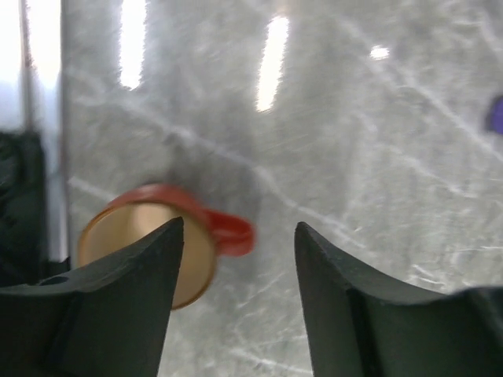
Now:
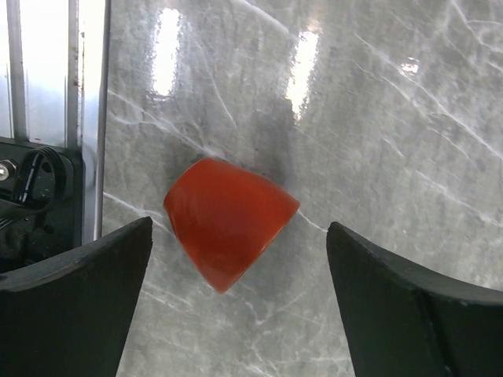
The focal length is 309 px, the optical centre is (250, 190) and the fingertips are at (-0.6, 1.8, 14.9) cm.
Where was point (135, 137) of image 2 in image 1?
[100, 118]
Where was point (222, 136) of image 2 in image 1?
[192, 115]
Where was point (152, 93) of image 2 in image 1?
[117, 70]
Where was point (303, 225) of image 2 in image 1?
[279, 203]
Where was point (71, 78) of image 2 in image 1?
[24, 58]
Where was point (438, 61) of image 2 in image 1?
[407, 34]
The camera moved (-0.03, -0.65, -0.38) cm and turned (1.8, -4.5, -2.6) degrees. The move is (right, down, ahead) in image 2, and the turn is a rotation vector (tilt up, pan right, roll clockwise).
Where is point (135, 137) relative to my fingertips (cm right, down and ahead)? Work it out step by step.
In image 1: (100, 118)
Lens distortion: small
Corrected for the turn = (100, 118) rotated by (-1.8, 4.5, 2.6) degrees = (133, 124)
Disparity in y = 124 - 137 = -13 px
Pixels from centre = 124 - 190 = -66 px
Depth = (focal length * move down - pixels from centre * move ahead) / disparity = (309 * (-0.65) - (-66) * (-0.38)) / (-13) = (-200.85 - 25.08) / (-13) = -225.93 / (-13) = 17.4 cm
Right of the camera = (x - centre x) * depth / focal length = (135 - 250) * 17.4 / 309 = -6.5 cm
Down from the camera = (y - centre y) * depth / focal length = (137 - 190) * 17.4 / 309 = -3.0 cm
From the fingertips = (right, down, depth) - fingertips = (-6.5, -3.0, 17.4) - (-0.6, 1.8, 14.9) = (-5.9, -4.8, 2.5) cm
Between the fingers? no
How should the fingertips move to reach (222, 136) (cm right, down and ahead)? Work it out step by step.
In image 1: (192, 115)
Lens distortion: small
Corrected for the turn = (192, 115) rotated by (-1.8, 4.5, 2.6) degrees = (220, 124)
Disparity in y = 124 - 136 = -12 px
Pixels from centre = 124 - 190 = -66 px
Depth = (focal length * move down - pixels from centre * move ahead) / disparity = (309 * (-0.65) - (-66) * (-0.38)) / (-12) = (-200.85 - 25.08) / (-12) = -225.93 / (-12) = 18.8 cm
Right of the camera = (x - centre x) * depth / focal length = (222 - 250) * 18.8 / 309 = -1.7 cm
Down from the camera = (y - centre y) * depth / focal length = (136 - 190) * 18.8 / 309 = -3.3 cm
From the fingertips = (right, down, depth) - fingertips = (-1.7, -3.3, 18.8) - (-0.6, 1.8, 14.9) = (-1.1, -5.1, 3.9) cm
Between the fingers? no
